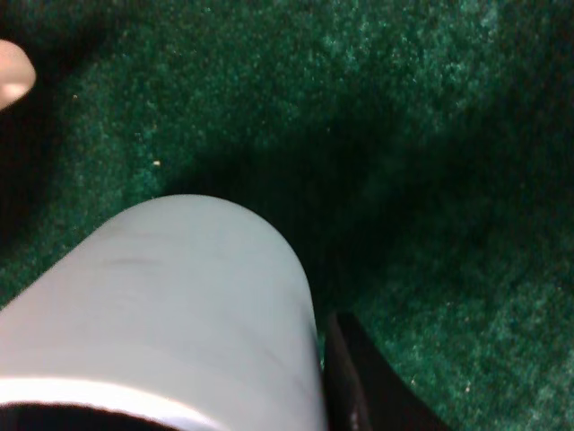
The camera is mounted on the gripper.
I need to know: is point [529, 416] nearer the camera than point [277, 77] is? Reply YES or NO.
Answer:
NO
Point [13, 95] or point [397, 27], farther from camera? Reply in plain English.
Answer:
Probably point [397, 27].
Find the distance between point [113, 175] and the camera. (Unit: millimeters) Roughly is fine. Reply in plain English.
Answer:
Maybe 167 millimetres.
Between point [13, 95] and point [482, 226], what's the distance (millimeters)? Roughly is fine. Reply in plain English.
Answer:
That's roughly 138 millimetres.
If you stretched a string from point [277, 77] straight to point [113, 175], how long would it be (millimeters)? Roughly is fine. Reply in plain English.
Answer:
Around 58 millimetres.
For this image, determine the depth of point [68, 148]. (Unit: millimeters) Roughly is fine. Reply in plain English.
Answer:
About 165 millimetres.
